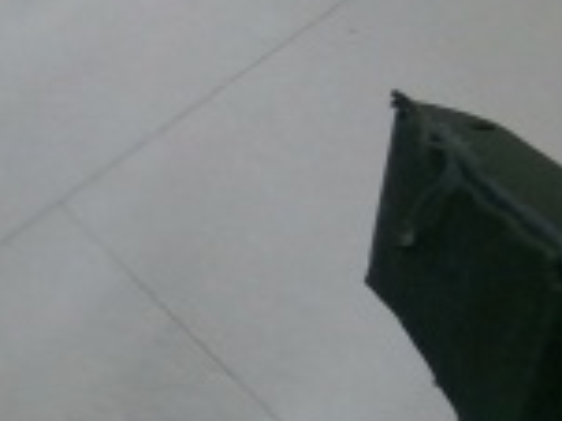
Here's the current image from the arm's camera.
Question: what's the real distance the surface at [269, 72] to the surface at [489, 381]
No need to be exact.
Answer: around 12 cm

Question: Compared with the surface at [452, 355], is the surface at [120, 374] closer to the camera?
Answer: no

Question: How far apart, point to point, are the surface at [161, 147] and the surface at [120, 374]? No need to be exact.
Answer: around 6 cm

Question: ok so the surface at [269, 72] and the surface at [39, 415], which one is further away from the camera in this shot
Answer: the surface at [269, 72]

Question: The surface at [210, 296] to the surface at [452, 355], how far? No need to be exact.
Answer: around 7 cm

